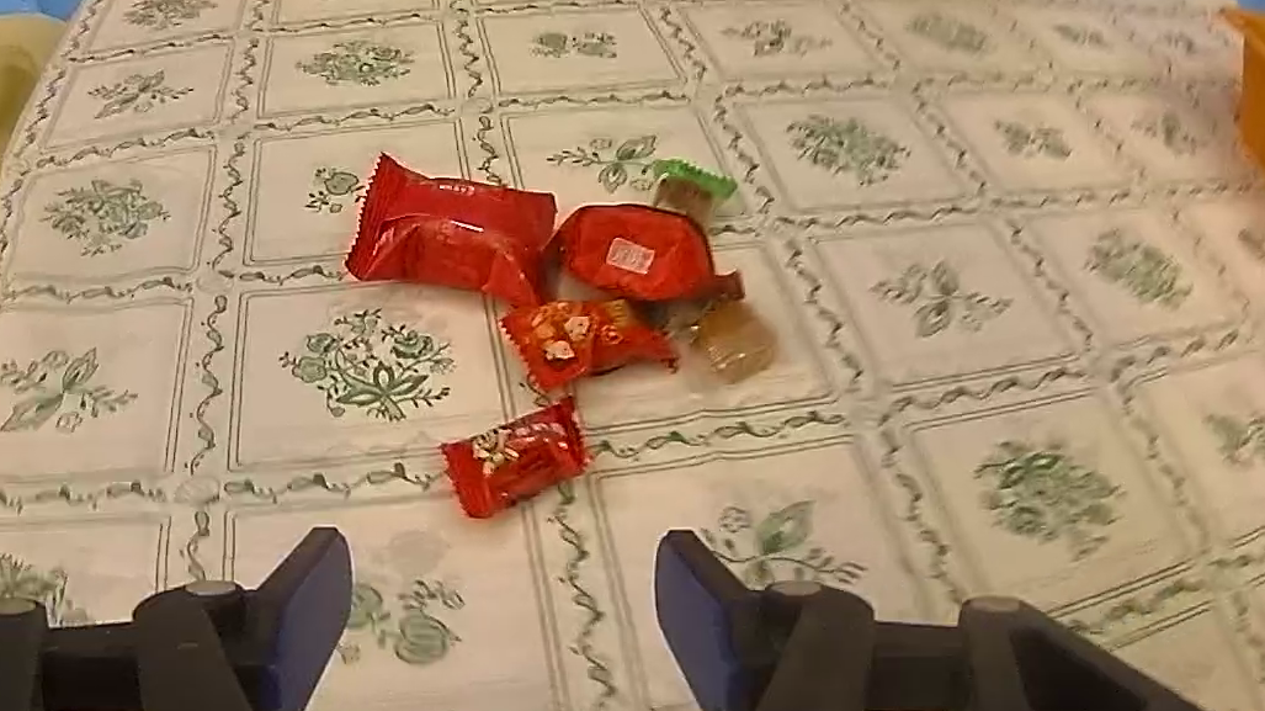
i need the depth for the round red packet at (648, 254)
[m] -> About 0.282 metres
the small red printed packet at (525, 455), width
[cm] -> About 2.0 centimetres
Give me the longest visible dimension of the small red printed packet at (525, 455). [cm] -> About 3.7 centimetres
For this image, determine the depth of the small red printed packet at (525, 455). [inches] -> About 9.6 inches
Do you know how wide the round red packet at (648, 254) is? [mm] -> About 29 millimetres
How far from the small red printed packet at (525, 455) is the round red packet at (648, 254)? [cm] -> About 7.9 centimetres
